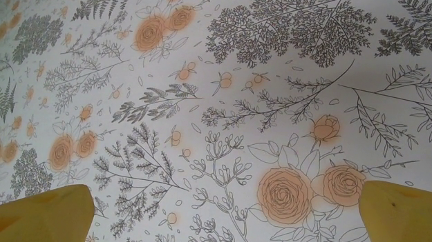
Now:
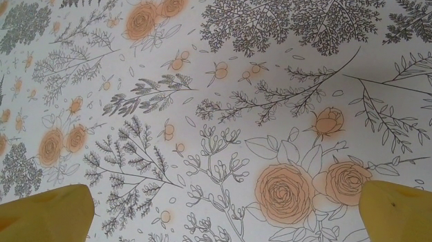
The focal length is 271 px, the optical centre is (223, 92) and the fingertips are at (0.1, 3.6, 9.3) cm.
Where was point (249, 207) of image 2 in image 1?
[252, 208]
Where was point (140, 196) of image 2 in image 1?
[148, 199]
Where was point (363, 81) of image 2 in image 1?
[357, 91]
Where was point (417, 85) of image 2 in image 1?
[406, 94]
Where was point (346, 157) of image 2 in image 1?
[342, 161]
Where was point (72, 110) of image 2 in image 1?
[82, 117]
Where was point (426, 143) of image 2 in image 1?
[414, 147]
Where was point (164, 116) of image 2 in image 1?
[171, 123]
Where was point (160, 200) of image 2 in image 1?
[167, 202]
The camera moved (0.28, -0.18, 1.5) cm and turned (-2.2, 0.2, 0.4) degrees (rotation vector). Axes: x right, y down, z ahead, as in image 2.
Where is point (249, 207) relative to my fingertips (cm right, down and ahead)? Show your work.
In image 1: (252, 208)
Lens distortion: small
Corrected for the turn = (252, 208) rotated by (2.2, -0.2, -0.4) degrees = (251, 196)
Disparity in y = 196 − 207 = -11 px
Pixels from centre = 196 − 92 = 104 px
Depth = (focal length × move down − pixels from centre × move ahead) / disparity = (271 × (-0.18) − 104 × 1.5) / (-11) = (-48.78 − 156) / (-11) = -204.78 / (-11) = 18.6 cm
Right of the camera = (x − centre x) × depth / focal length = (249 − 223) × 18.6 / 271 = 1.8 cm
Down from the camera = (y − centre y) × depth / focal length = (207 − 92) × 18.6 / 271 = 7.9 cm
From the fingertips = (right, down, depth) − fingertips = (1.8, 7.9, 18.6) − (0.1, 3.6, 9.3) = (1.7, 4.3, 9.3) cm
Would the fingertips close on that exact spot? no
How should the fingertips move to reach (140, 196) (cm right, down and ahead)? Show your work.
In image 1: (148, 199)
Lens distortion: small
Corrected for the turn = (148, 199) rotated by (2.2, -0.2, -0.4) degrees = (149, 188)
Disparity in x = 149 − 140 = 9 px, too small to triangulate
Depth ≈ 22.7 cm
Right of the camera = (x − centre x) × depth / focal length = (140 − 223) × 22.7 / 271 = -7.0 cm
Down from the camera = (y − centre y) × depth / focal length = (196 − 92) × 22.7 / 271 = 8.7 cm
From the fingertips = (right, down, depth) − fingertips = (-7.0, 8.7, 22.7) − (0.1, 3.6, 9.3) = (-7.1, 5.1, 13.4) cm
Would the fingertips close on that exact spot? no
